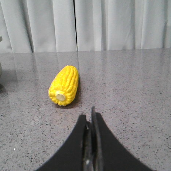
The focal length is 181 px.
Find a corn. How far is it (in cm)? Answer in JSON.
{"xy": [63, 85], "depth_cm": 33.2}
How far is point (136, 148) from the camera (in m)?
0.237
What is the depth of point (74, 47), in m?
0.785
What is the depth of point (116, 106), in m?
0.337
